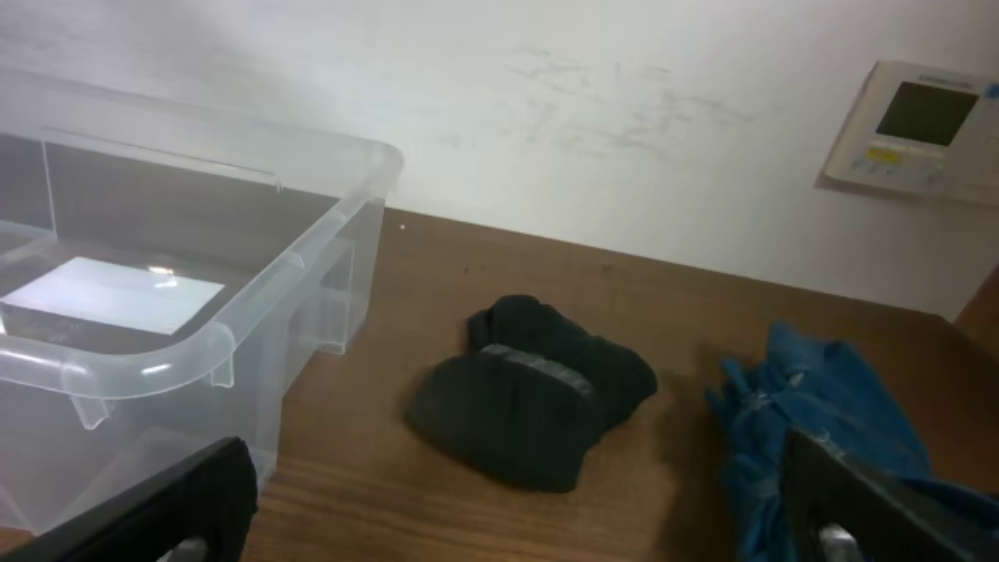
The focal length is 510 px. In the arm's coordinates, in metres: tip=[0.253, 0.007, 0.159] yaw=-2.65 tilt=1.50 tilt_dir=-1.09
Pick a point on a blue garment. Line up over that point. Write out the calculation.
Blue garment: pixel (814, 389)
Spot straight below the gripper: below the image
Error right in the image ≈ 0.241 m
Error up in the image ≈ 0.202 m
Image right, in the arm's axes = (cos(yaw), sin(yaw)) = (cos(-2.65), sin(-2.65)) = (-0.882, -0.472)
Image up, in the arm's axes = (-sin(yaw), cos(yaw)) = (0.472, -0.882)
Move = error right * image right + error up * image up = 0.241 * (-0.882, -0.472) + 0.202 * (0.472, -0.882) = (-0.117, -0.292) m
New position = tip + move = (0.253, 0.007) + (-0.117, -0.292) = (0.136, -0.285) m
Distance to move = sqrt((-0.117)^2 + (-0.292)^2) = 0.315 m
Lined up before moving (within 0.02 m)? 0.315 >= 0.02, so no
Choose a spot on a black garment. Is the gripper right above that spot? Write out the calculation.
Black garment: pixel (508, 414)
Spot straight below the gripper: below the image
Error right in the image ≈ 0.030 m
Error up in the image ≈ 0.155 m
Image right, in the arm's axes = (cos(yaw), sin(yaw)) = (cos(-2.65), sin(-2.65)) = (-0.882, -0.472)
Image up, in the arm's axes = (-sin(yaw), cos(yaw)) = (0.472, -0.882)
Move = error right * image right + error up * image up = 0.030 * (-0.882, -0.472) + 0.155 * (0.472, -0.882) = (0.047, -0.151) m
New position = tip + move = (0.253, 0.007) + (0.047, -0.151) = (0.300, -0.144) m
Distance to move = sqrt(0.047^2 + (-0.151)^2) = 0.158 m
Lined up (within 0.02 m)? 0.158 >= 0.02, so no
